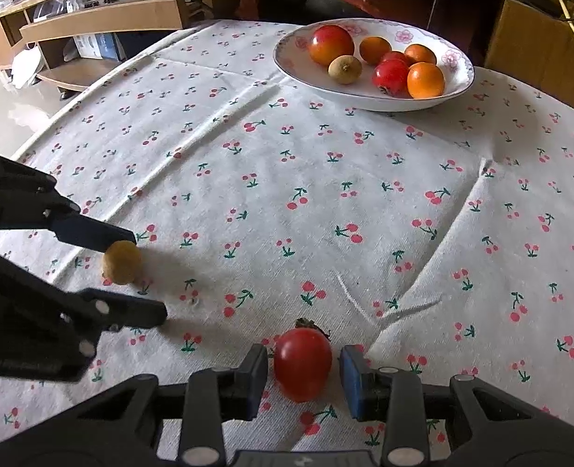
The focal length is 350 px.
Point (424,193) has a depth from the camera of 21.4cm.
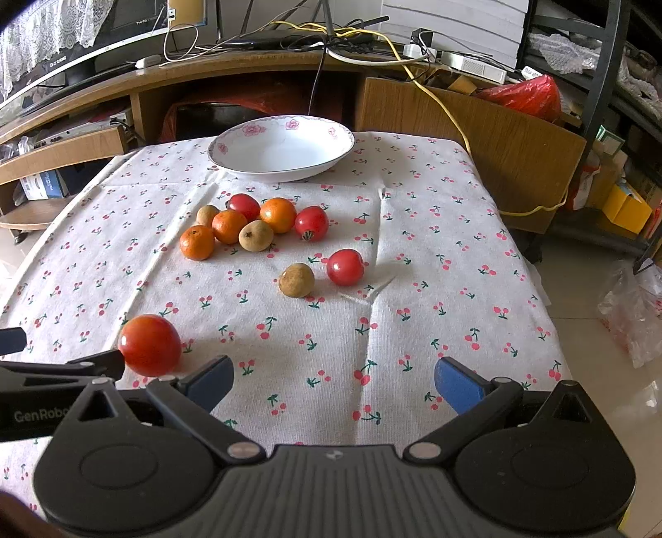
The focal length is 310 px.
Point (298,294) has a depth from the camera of 21.7cm.
